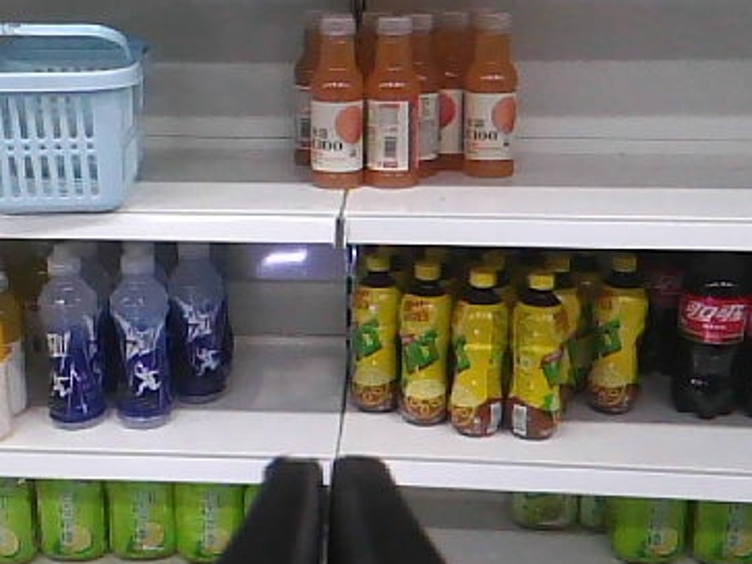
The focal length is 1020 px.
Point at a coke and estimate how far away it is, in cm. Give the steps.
Location: (713, 303)
Opposite edges: (680, 330), (741, 339)
Apparent size = √((741 - 680)² + (339 - 330)²) = 62 px
Physical size ≈ 7.2 cm
Depth = focal length · physical size / apparent size = 1020 · 7.2 / 62 = 118.5 cm
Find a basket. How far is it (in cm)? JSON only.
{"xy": [50, 100], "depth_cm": 105.4}
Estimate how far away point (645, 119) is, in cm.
138.6
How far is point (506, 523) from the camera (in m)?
1.507
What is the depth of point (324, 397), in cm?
135.9
